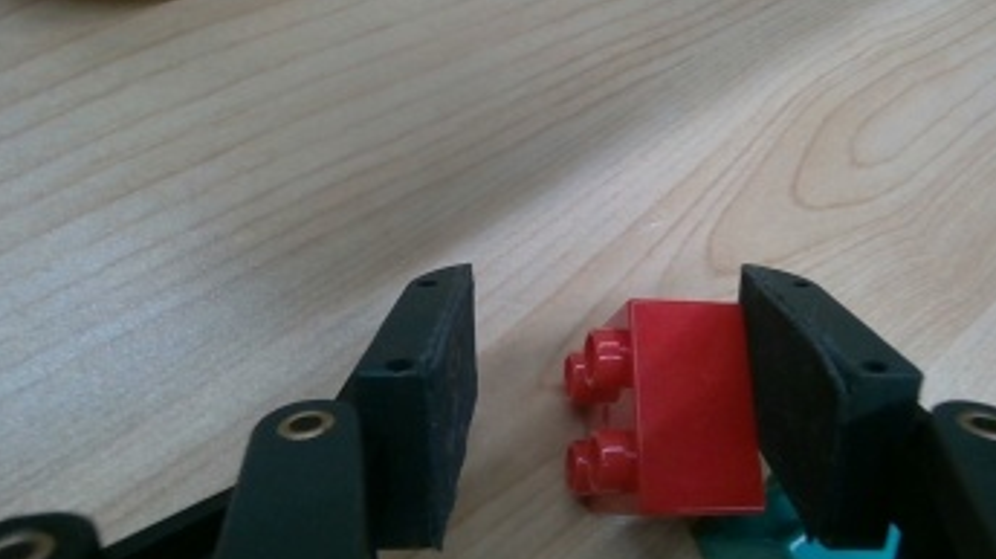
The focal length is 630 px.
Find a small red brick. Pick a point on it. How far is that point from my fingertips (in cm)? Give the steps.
Where the fingertips would meet: at (598, 323), depth ≈ 11.4 cm
Small red brick: at (676, 418), depth ≈ 8.6 cm
Forward = object depth - fingertip depth = 8.6 - 11.4 = -2.8 cm
Right of the fingertips ≈ 0.8 cm
Down from the fingertips ≈ 1.1 cm
Total distance = sqrt(forward^2 + right^2 + down^2) = sqrt((-2.8)^2 + 0.8^2 + 1.1^2) = 3.1 cm
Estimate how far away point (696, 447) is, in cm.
8.5
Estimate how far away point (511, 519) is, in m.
0.112
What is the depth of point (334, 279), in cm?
12.0
